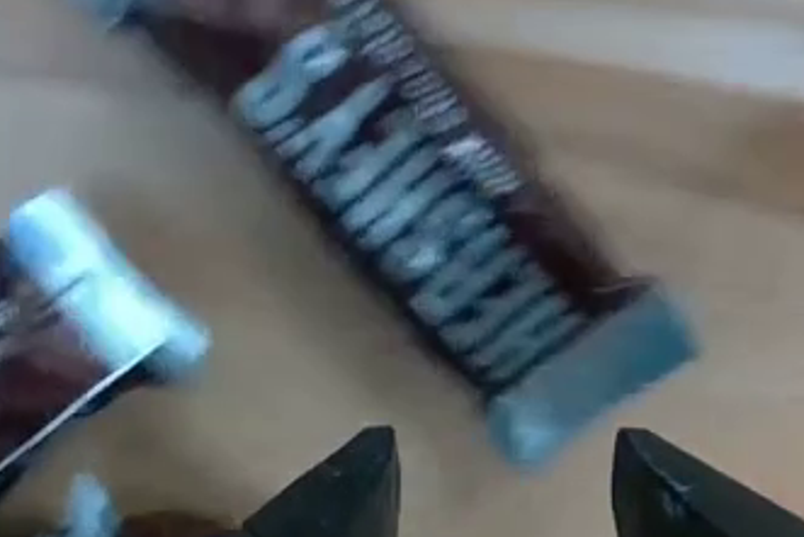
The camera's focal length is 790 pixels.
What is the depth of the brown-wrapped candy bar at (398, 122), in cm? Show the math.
Actual size ~ 2.5 cm
Edge pixels: (309, 208), (450, 74)
Size in the image = sqrt((450 - 309)**2 + (208 - 74)**2) = 195 px
Distance from the camera = focal length * actual size / size in the image = 790 * 2.5 / 195 = 10.1 cm
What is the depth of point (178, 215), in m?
0.11
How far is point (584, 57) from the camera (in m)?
0.10
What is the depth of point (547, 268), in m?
0.11
